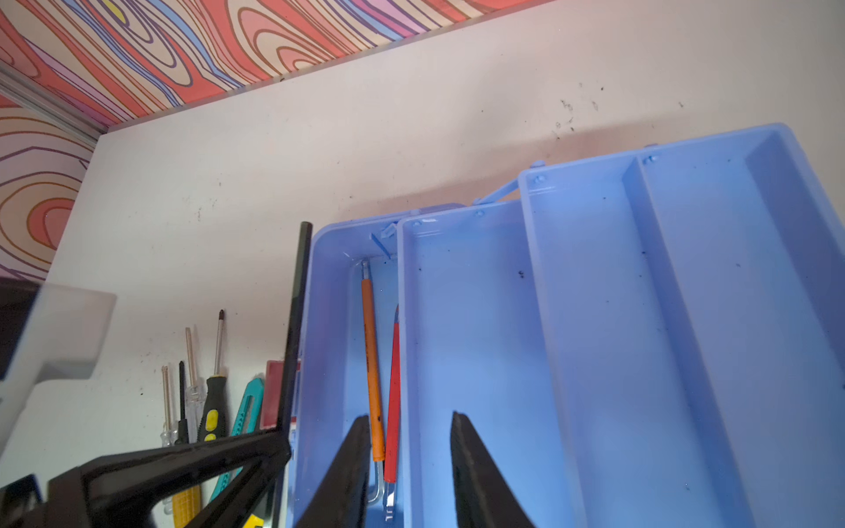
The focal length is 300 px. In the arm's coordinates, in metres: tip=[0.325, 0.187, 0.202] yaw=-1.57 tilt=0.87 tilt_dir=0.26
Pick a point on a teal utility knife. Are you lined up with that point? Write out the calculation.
Teal utility knife: at (253, 394)
Where the gripper would land if it went straight down: (451, 406)
Error right in the picture ≈ -0.218 m
Error up in the picture ≈ 0.002 m
Picture right, in the arm's axes = (cos(yaw), sin(yaw)) = (cos(-1.57), sin(-1.57)) = (0.001, -1.000)
Picture up, in the arm's axes = (-sin(yaw), cos(yaw)) = (1.000, 0.001)
Move = error right × picture right + error up × picture up = -0.218 × (0.001, -1.000) + 0.002 × (1.000, 0.001) = (0.002, 0.218) m
Target = tip + move = (0.325, 0.187) + (0.002, 0.218) = (0.327, 0.405) m
Distance to move = √(0.002² + 0.218²) = 0.218 m
Lined up (within 0.02 m)? 0.218 ≥ 0.02, so no
